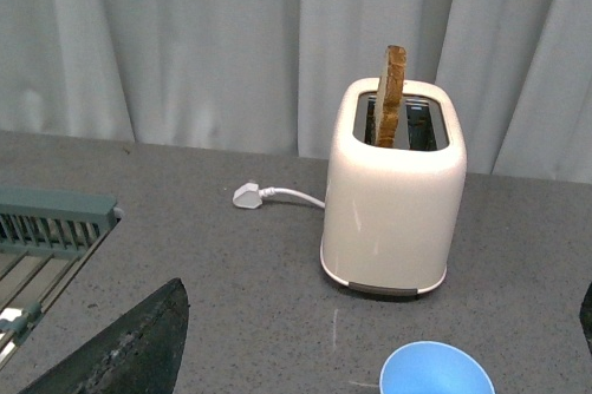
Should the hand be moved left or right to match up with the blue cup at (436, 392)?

Right

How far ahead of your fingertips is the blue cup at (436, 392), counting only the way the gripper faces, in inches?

6.6 in

